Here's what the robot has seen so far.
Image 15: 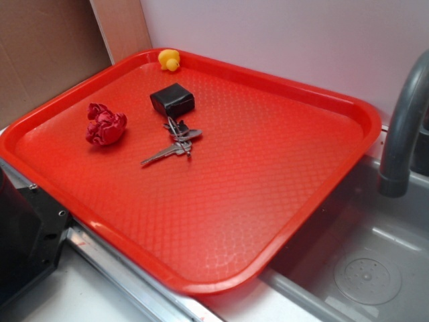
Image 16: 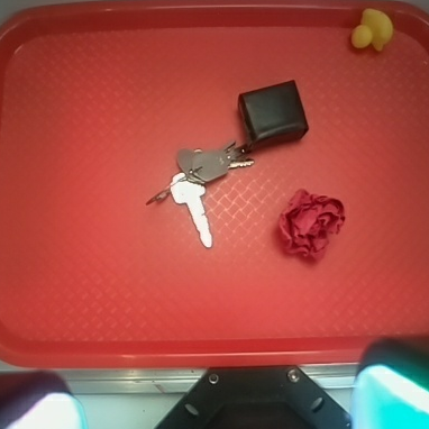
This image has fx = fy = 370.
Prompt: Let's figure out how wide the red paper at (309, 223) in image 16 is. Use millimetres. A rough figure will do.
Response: 41 mm.

